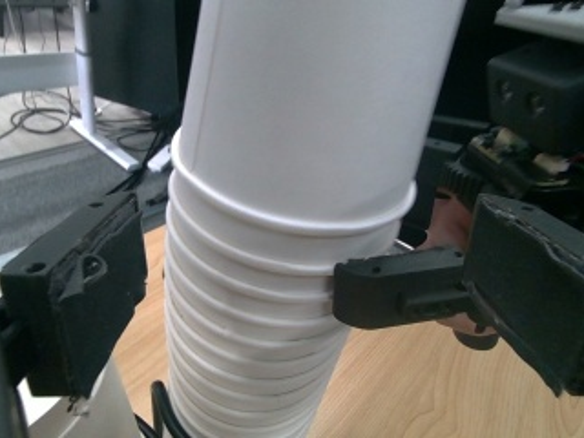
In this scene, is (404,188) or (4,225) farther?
(4,225)

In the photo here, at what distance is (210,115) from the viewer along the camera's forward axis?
115 millimetres

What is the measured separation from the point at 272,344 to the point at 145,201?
4.927 ft

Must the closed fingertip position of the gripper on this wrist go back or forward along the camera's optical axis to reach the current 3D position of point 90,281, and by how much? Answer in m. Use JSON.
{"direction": "back", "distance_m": 0.036}

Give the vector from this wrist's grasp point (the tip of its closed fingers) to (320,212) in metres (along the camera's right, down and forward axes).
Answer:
(0.007, 0.003, 0.009)

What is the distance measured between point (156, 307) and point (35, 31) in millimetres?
3104

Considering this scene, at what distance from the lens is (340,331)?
0.499ft

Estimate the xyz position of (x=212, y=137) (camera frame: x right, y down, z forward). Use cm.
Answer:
(-2.4, -2.4, 11.7)

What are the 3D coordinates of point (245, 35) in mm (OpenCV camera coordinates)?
(-12, -47, 102)

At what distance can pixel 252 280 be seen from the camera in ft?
0.419

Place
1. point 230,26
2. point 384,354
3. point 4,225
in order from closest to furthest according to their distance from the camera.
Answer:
point 230,26 < point 384,354 < point 4,225

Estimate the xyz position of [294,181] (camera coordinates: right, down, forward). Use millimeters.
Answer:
(1, -11, 113)

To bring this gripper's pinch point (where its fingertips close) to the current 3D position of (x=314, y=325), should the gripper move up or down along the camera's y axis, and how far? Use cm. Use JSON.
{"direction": "down", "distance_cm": 4.3}

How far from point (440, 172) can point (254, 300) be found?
0.356ft

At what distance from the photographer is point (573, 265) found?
67mm

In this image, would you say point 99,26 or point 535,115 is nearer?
point 535,115

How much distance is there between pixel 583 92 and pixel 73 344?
0.536 ft

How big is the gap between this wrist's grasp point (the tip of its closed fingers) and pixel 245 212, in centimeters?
1.8

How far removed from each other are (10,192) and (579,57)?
5.554 ft

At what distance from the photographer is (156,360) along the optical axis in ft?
1.191

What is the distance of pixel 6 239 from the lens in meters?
1.220

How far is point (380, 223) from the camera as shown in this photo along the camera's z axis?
12.5 centimetres

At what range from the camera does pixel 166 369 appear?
35.9cm

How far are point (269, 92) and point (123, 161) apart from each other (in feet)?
5.702

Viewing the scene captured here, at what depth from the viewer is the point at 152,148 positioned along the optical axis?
1.789 metres

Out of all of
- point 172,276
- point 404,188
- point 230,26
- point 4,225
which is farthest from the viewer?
point 4,225

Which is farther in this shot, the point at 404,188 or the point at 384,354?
the point at 384,354
